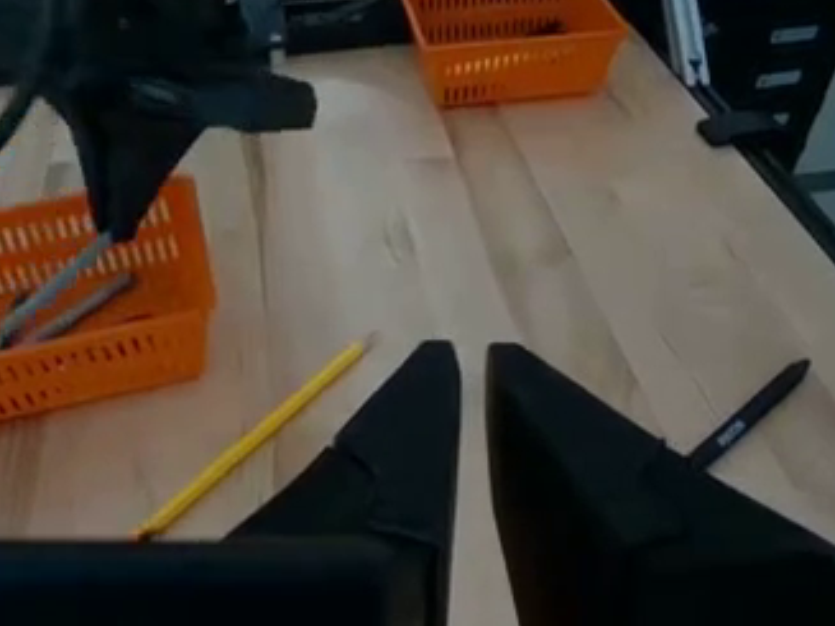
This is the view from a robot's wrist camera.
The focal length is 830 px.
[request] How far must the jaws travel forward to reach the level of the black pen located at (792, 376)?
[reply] Something like 28.1 centimeters.
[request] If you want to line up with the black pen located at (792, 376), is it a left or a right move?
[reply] Right, I think.
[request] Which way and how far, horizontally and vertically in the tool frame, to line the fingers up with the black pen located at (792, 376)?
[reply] Shift 18.8 centimeters to the right and 15.4 centimeters down.
